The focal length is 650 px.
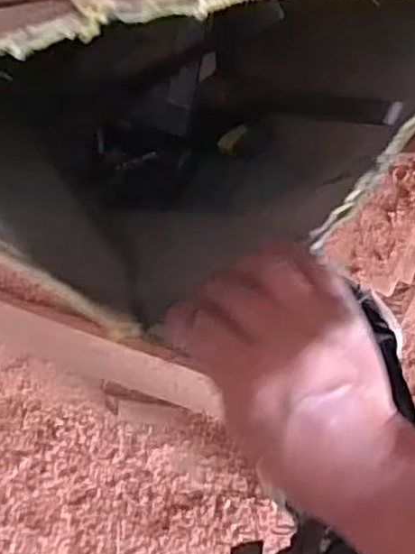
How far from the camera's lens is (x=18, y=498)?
1489 mm

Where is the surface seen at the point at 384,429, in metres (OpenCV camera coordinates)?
(0.088, 0.073, 0.331)

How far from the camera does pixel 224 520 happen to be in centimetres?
145.1

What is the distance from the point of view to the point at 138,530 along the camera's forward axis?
147.3cm

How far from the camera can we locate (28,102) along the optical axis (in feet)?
2.277

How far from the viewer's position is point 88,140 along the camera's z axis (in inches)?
28.27

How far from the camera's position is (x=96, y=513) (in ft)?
4.853

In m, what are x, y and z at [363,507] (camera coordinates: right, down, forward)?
(0.073, 0.104, 0.318)

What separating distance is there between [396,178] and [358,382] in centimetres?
36.1

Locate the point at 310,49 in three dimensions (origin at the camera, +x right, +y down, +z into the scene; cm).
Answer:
(8.8, -19.5, 52.9)

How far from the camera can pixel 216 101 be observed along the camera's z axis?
607mm

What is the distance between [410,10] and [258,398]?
12.59 inches

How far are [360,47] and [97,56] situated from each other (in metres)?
0.296

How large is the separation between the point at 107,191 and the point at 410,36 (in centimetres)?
39.3

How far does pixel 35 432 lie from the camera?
57.14 inches

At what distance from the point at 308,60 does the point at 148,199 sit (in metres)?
0.257

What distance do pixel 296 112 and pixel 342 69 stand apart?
0.063 metres

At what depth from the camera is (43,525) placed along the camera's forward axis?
1502 mm
